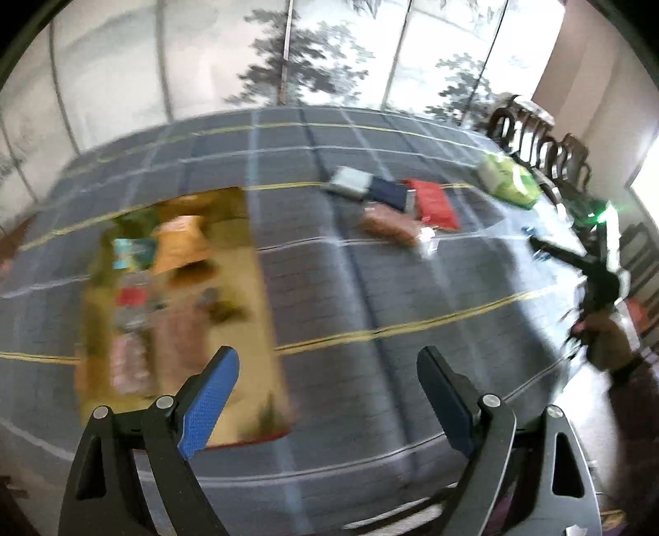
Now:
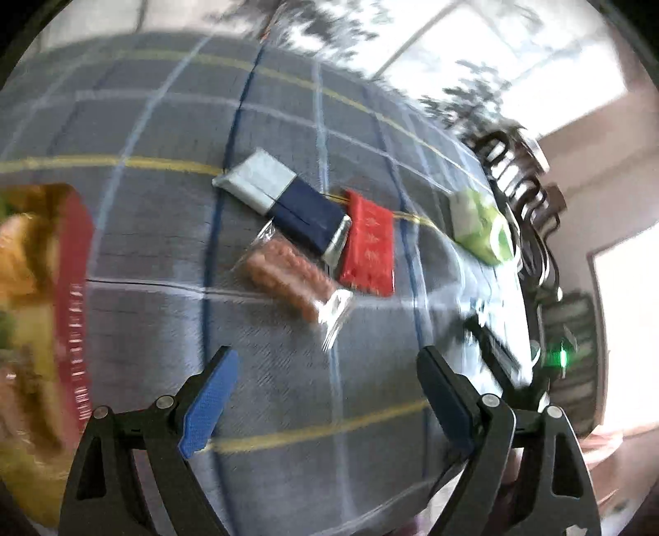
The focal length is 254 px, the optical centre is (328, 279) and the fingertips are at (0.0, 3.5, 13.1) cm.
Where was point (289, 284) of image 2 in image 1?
[396, 227]
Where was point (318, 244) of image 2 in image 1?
[398, 206]
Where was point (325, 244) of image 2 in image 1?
[402, 206]
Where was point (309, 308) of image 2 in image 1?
[413, 238]
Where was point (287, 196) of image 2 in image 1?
[373, 185]
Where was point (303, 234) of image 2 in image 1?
[390, 202]
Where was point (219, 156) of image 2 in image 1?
[316, 175]
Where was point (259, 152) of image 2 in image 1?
[343, 167]
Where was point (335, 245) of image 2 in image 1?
[409, 205]
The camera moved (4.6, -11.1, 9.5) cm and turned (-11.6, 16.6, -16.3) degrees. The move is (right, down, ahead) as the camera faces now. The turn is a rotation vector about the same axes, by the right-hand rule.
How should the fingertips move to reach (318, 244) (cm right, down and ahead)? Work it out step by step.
In image 1: (398, 206)
Lens distortion: small
Corrected for the turn = (398, 206) rotated by (11.6, -16.6, 16.3) degrees = (351, 165)
Parallax in y = 165 - 244 = -79 px
Pixels from centre = 165 - 279 = -114 px
Depth = (focal length × move down - pixels from centre × move ahead) / parallax = (254 × (-11.1) - (-114) × 9.5) / (-79) = (-2819.4 - (-1083)) / (-79) = -1736.4 / (-79) = 22.0 cm
Right of the camera = (x - centre x) × depth / focal length = (318 - 328) × 22.0 / 254 = -0.9 cm
Down from the camera = (y - centre y) × depth / focal length = (244 - 279) × 22.0 / 254 = -3.0 cm
From the fingertips = (right, down, depth) - fingertips = (-0.9, -3.0, 22.0) - (0.0, 3.5, 13.1) = (-0.9, -6.5, 8.9) cm
Between the fingers? no
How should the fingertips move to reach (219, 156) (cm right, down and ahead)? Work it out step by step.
In image 1: (316, 175)
Lens distortion: too large to triangulate
Depth by eye ≈ 20.1 cm
Right of the camera ≈ -10.2 cm
Down from the camera ≈ -11.5 cm
From the fingertips = (right, down, depth) - fingertips = (-10.2, -11.5, 20.1) - (0.0, 3.5, 13.1) = (-10.2, -15.0, 7.0) cm
Between the fingers? no
